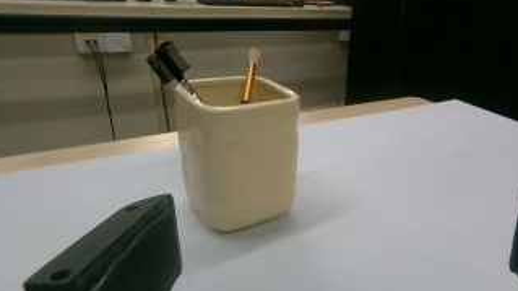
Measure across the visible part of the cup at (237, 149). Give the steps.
Real size ≈ 13.7 cm
Edge pixels: (237, 77), (237, 230)
Size in pixels = 230 − 77 = 153 px
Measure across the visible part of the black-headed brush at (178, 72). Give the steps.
Real size ≈ 2.4 cm
Edge pixels: (164, 83), (189, 65)
Size in pixels = √((189 − 164)² + (83 − 65)²) = 31 px
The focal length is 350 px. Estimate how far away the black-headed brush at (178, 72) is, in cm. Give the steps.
Depth = focal length × real size ÷ size in pixels = 350 × 2.4 ÷ 31 = 27.1 cm
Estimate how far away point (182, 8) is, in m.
1.297
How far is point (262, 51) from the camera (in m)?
1.626
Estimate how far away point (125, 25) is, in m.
0.937
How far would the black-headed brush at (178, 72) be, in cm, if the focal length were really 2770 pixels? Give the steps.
Depth = focal length × real size ÷ size in pixels = 2770 × 2.4 ÷ 31 = 214.5 cm
